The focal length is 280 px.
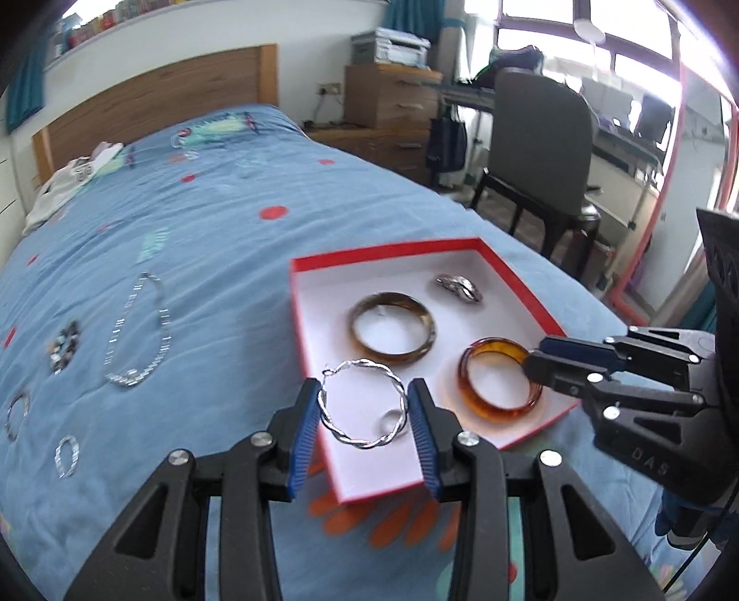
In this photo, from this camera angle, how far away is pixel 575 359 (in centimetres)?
13.6

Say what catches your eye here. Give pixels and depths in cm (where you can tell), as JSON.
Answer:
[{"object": "twisted silver hoop", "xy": [363, 404]}, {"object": "silver chain necklace", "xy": [136, 333]}, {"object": "blue bedspread", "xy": [208, 208], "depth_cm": 41.7}, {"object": "red box", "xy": [384, 257], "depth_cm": 27.4}]

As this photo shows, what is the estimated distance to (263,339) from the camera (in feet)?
0.747

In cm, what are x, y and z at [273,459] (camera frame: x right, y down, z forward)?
(-2.7, 4.4, 7.3)

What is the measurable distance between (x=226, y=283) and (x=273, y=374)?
13.0cm

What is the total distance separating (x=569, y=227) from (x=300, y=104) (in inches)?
63.05

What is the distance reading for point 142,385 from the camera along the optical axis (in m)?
0.177

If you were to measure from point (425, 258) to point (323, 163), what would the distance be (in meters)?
0.466

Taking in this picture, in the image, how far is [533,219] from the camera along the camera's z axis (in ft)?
4.970

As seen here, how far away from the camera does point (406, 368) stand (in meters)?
0.216

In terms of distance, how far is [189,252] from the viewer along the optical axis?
31.6 centimetres

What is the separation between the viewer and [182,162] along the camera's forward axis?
674 millimetres

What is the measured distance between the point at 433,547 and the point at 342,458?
85 mm

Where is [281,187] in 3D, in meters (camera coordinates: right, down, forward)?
(-0.157, -0.230, 0.476)

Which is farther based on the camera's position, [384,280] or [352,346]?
[384,280]

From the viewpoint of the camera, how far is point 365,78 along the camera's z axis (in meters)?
1.232

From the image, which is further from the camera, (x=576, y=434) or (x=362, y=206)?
(x=362, y=206)

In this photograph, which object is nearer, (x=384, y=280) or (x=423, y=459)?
(x=423, y=459)
